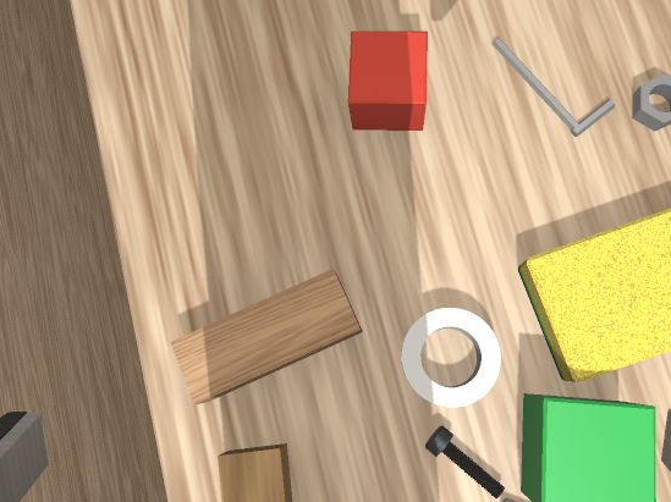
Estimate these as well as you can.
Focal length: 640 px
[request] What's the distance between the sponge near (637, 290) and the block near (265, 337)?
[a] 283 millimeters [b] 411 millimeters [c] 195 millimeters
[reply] [c] 195 millimeters
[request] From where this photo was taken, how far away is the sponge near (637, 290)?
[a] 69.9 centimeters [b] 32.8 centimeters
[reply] [b] 32.8 centimeters
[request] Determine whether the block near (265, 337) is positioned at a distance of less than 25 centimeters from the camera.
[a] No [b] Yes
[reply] [a] No
